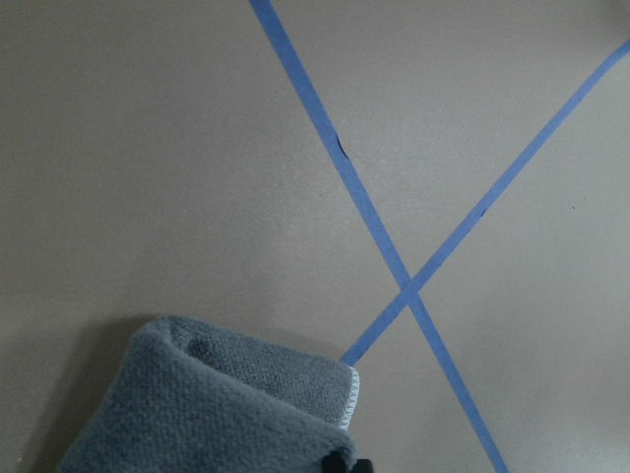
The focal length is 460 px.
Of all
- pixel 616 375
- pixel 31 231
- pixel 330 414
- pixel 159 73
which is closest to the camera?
pixel 31 231

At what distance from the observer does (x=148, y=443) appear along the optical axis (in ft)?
0.53

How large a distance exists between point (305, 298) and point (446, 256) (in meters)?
0.11

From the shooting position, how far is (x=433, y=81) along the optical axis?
274 mm

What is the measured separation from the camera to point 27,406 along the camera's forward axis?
16.5 cm

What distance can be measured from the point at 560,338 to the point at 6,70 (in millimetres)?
406

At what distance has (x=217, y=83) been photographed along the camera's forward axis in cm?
19.9

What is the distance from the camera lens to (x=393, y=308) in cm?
26.7

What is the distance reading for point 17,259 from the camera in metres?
0.16

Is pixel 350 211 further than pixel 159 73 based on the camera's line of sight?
Yes

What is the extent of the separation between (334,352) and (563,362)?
245 mm

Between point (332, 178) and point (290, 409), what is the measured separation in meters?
0.12

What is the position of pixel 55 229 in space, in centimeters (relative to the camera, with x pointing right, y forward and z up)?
(-9.5, 16.7, 0.3)

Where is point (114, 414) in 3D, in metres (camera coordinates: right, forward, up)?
(-0.071, 0.162, -0.062)

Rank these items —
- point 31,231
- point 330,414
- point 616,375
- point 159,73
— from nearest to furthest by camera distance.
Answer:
point 31,231
point 159,73
point 330,414
point 616,375

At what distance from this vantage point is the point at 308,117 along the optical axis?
0.23 meters

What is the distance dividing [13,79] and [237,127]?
3.34 inches

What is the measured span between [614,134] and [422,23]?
25.5 centimetres

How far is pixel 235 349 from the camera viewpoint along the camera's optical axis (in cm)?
19.3

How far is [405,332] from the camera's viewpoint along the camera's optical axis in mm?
273

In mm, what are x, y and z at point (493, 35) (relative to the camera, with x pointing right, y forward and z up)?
(119, 304, 135)

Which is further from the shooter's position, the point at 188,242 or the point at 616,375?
the point at 616,375

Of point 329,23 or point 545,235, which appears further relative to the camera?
point 545,235
